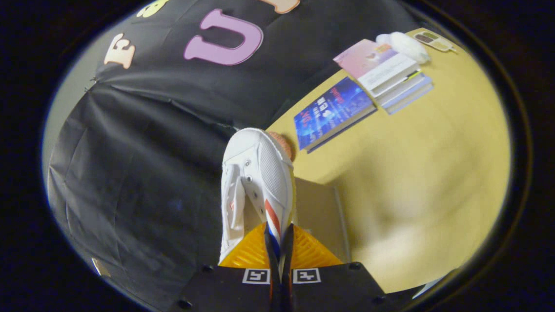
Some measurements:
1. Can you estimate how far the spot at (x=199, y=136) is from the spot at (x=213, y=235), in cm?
around 53.3 centimetres
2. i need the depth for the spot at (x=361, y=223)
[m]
around 0.284 metres
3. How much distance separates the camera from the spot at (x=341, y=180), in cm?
around 36.9 centimetres
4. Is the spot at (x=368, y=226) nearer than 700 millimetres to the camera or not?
yes
